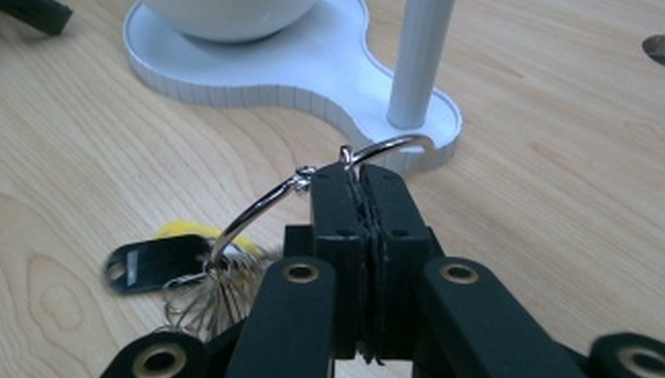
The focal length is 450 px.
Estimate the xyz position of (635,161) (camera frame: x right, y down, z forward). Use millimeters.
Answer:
(158, -15, 239)

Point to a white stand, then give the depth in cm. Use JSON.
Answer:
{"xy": [290, 64], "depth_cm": 26.7}

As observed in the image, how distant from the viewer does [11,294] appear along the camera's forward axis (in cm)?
18.0

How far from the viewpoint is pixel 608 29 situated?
1.072ft

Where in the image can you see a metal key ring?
[276,196]

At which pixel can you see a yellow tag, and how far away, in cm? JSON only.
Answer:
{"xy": [175, 229], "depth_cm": 20.2}

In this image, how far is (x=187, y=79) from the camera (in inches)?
10.08

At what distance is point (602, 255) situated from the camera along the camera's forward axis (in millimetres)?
201

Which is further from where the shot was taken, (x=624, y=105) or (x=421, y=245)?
(x=624, y=105)

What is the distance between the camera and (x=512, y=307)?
0.06 metres

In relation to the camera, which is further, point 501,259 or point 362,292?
point 501,259

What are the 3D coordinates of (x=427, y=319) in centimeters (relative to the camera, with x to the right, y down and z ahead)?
(1.5, 2.0, 7.0)

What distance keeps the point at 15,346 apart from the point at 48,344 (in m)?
0.01

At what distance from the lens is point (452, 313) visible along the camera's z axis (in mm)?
62

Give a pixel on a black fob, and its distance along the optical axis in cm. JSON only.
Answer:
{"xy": [146, 261], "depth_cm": 18.6}

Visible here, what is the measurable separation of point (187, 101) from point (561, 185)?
210 millimetres

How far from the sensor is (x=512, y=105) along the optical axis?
0.27 meters

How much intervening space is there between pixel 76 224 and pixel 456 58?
24.6cm

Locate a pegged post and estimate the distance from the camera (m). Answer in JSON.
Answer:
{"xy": [427, 23], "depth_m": 0.189}

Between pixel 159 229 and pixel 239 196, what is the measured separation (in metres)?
0.04

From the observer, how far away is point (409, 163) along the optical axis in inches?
8.83

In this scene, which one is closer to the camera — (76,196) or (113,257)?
(113,257)
